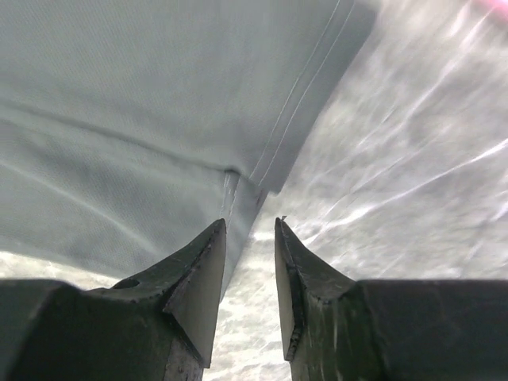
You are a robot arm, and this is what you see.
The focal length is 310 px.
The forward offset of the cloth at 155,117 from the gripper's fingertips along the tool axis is 5.3 centimetres.
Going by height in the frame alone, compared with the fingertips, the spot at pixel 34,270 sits lower.
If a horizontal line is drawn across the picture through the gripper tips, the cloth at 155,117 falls above it.
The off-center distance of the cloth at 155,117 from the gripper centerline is 5.0 centimetres left.
